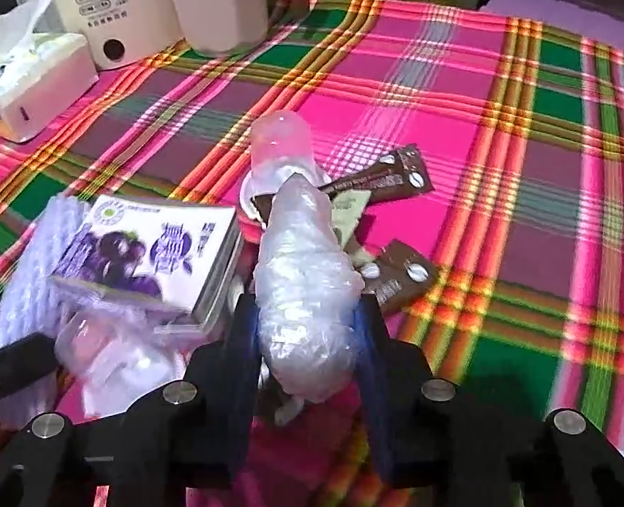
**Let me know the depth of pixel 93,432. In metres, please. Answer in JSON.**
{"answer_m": 0.071}

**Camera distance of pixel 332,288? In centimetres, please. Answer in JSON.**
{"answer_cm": 11.1}

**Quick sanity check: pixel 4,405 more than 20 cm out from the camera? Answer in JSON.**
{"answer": false}

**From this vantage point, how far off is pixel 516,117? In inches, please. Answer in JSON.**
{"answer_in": 9.4}

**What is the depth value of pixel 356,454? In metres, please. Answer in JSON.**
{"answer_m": 0.142}

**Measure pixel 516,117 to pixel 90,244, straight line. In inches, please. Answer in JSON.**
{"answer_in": 9.6}

